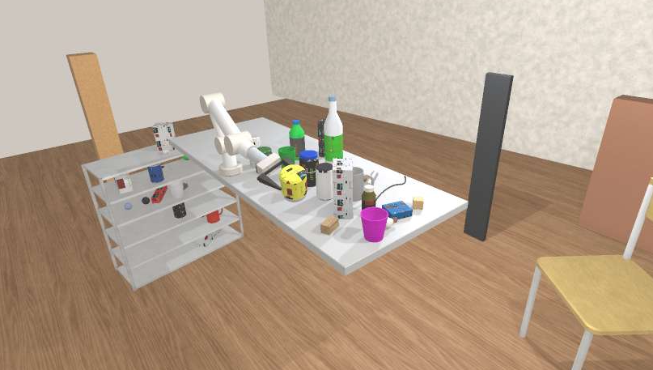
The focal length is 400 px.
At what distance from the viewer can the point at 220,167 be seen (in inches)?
64.69

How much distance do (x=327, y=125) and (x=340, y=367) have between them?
111.8 cm

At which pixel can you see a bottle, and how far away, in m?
[297,138], 1.729 m

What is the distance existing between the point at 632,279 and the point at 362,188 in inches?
48.29

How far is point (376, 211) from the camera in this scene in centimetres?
121.0

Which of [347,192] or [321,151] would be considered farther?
[321,151]

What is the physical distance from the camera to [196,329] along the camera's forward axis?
82.49 inches

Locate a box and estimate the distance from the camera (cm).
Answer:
(398, 210), 129.9 cm

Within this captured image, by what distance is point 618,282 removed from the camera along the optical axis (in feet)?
5.37

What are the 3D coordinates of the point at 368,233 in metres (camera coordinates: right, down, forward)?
(0.123, 0.142, 1.172)

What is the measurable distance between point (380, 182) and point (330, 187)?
240 mm

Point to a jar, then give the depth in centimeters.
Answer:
(294,183), 121.7 centimeters

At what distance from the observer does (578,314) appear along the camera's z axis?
1.49m

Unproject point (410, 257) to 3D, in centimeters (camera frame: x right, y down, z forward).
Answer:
(54.6, 46.8, 259.2)

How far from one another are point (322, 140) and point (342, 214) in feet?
1.78

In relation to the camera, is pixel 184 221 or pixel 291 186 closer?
pixel 291 186

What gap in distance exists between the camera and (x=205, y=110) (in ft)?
5.27

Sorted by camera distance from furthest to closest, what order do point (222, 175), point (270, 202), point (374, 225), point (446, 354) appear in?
point (446, 354)
point (222, 175)
point (270, 202)
point (374, 225)

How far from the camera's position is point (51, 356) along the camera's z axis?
1.97 m

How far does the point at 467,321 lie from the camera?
6.823ft
